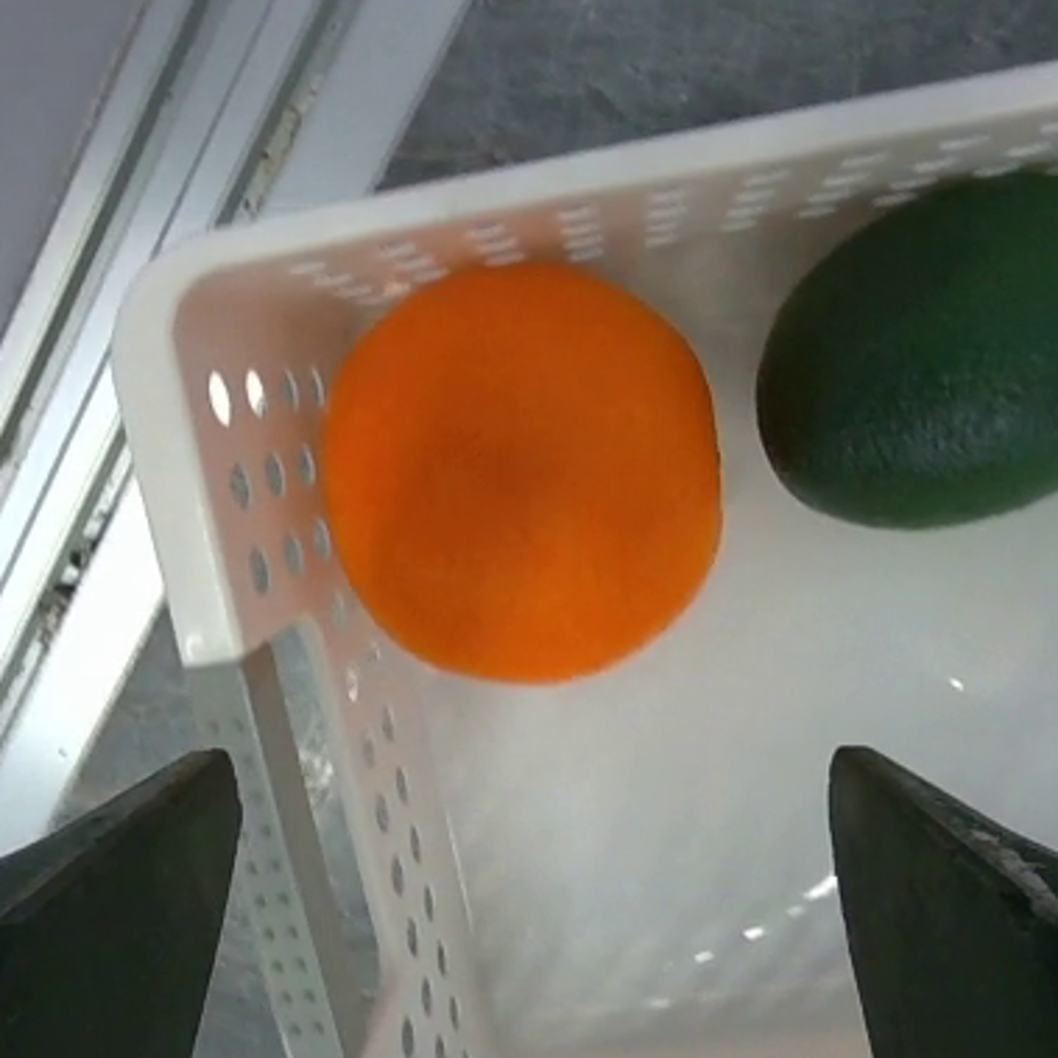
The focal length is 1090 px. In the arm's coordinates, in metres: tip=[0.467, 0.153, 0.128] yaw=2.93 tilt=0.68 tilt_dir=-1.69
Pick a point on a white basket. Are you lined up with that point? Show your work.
White basket: pixel (263, 771)
Where the gripper would land if lowered vertically: (552, 675)
Offset right in the picture ≈ -0.045 m
Offset up in the picture ≈ -0.009 m
Picture right, in the arm's axes = (cos(yaw), sin(yaw)) = (cos(2.93), sin(2.93)) = (-0.978, 0.210)
Picture up, in the arm's axes = (-sin(yaw), cos(yaw)) = (-0.210, -0.978)
Move = offset right × picture right + offset up × picture up = -0.045 × (-0.978, 0.210) + (-0.009) × (-0.210, -0.978) = (0.046, -0.001) m
Goal = tip + move = (0.467, 0.153) + (0.046, -0.001) = (0.513, 0.152) m
Length of the move = √(0.046² + (-0.001)²) = 0.046 m
Lined up (within 0.02 m)? 0.046 ≥ 0.02, so no
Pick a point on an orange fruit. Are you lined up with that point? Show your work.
Orange fruit: pixel (520, 470)
Where the gripper would land if lowered vertically: (552, 675)
Offset right in the picture ≈ -0.004 m
Offset up in the picture ≈ 0.038 m
Picture right, in the arm's axes = (cos(yaw), sin(yaw)) = (cos(2.93), sin(2.93)) = (-0.978, 0.210)
Picture up, in the arm's axes = (-sin(yaw), cos(yaw)) = (-0.210, -0.978)
Move = offset right × picture right + offset up × picture up = -0.004 × (-0.978, 0.210) + 0.038 × (-0.210, -0.978) = (-0.004, -0.038) m
Goal = tip + move = (0.467, 0.153) + (-0.004, -0.038) = (0.463, 0.115) m
Length of the move = √((-0.004)² + (-0.038)²) = 0.038 m
Lined up (within 0.02 m)? 0.038 ≥ 0.02, so no
